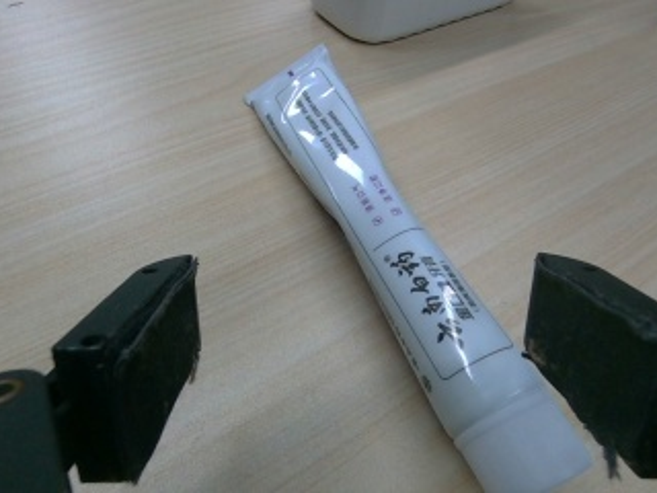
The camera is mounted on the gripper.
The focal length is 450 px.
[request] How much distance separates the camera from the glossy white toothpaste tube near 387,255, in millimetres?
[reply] approximately 136 mm
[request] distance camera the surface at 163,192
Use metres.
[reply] approximately 0.181 m
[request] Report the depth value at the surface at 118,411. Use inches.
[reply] approximately 2.5 in
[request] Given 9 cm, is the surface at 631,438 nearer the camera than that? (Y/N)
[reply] Y
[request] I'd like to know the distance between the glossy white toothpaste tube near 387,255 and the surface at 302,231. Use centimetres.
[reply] approximately 4.8 cm
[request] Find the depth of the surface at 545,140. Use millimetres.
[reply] approximately 220 mm
